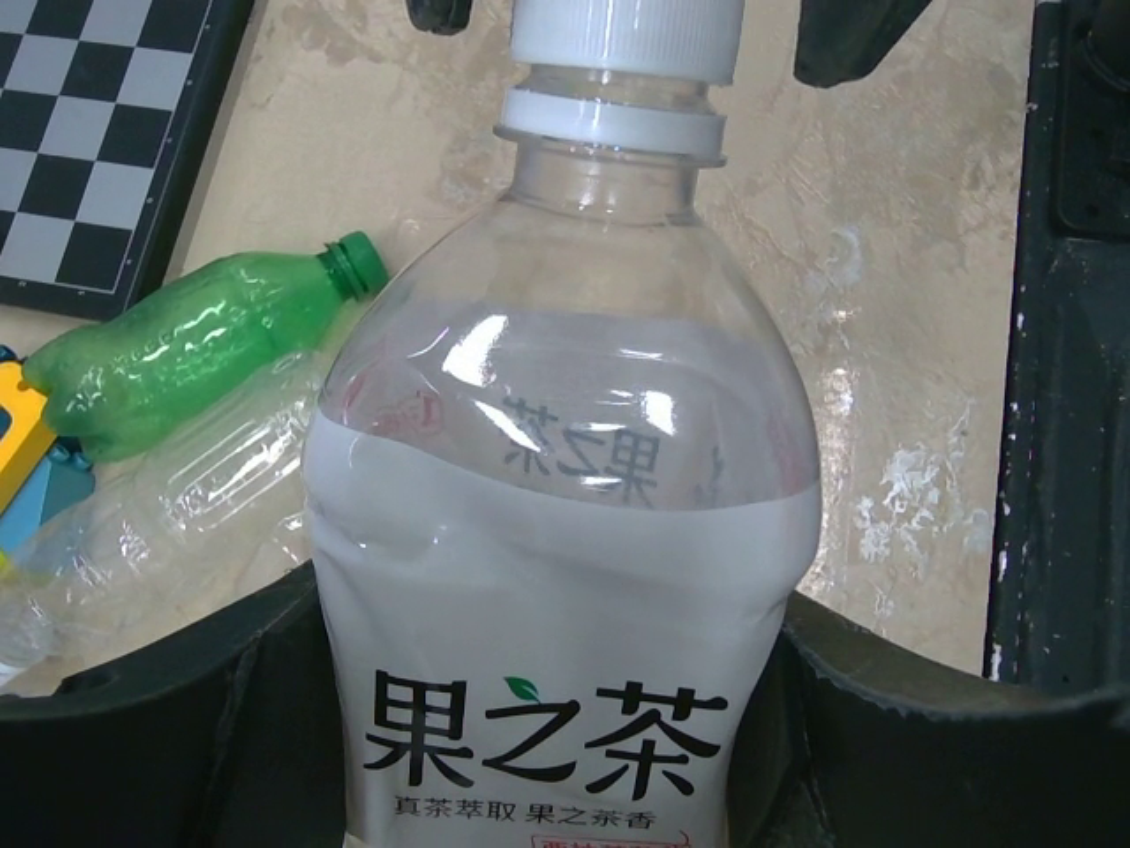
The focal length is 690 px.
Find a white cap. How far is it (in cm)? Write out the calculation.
Pixel: (680, 39)
Edge pixels: (512, 42), (738, 42)
Apparent size = 738 - 512 = 226 px
Physical size ≈ 2.8 cm
Distance from the camera = focal length · physical size / apparent size = 690 · 2.8 / 226 = 8.5 cm
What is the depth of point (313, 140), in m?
0.381
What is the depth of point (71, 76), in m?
0.380
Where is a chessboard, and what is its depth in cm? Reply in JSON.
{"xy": [112, 83], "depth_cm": 37.6}
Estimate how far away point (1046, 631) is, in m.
0.292
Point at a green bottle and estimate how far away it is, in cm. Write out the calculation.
Pixel: (119, 380)
Edge pixels: (46, 421), (378, 255)
Apparent size = √((378 - 46)² + (421 - 255)²) = 371 px
Physical size ≈ 16.1 cm
Distance from the camera = focal length · physical size / apparent size = 690 · 16.1 / 371 = 29.9 cm
